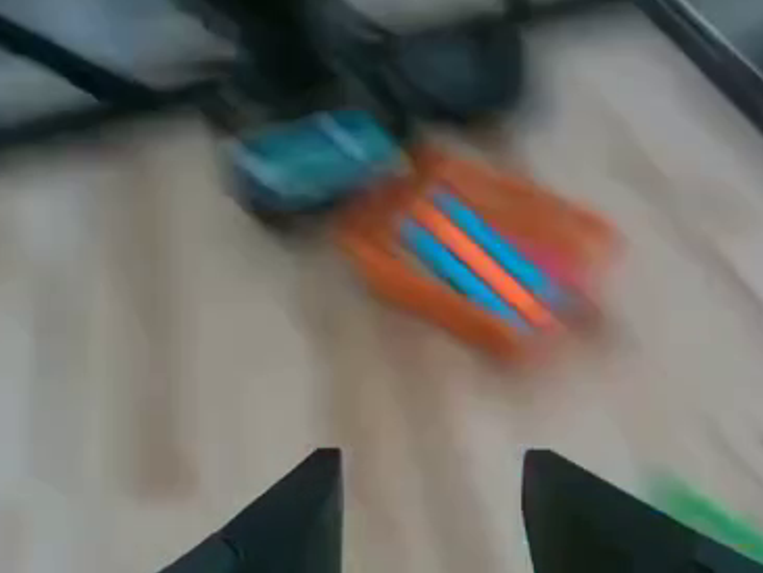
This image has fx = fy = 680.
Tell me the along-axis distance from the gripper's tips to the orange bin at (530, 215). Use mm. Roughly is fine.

378mm

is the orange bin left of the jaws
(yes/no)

no

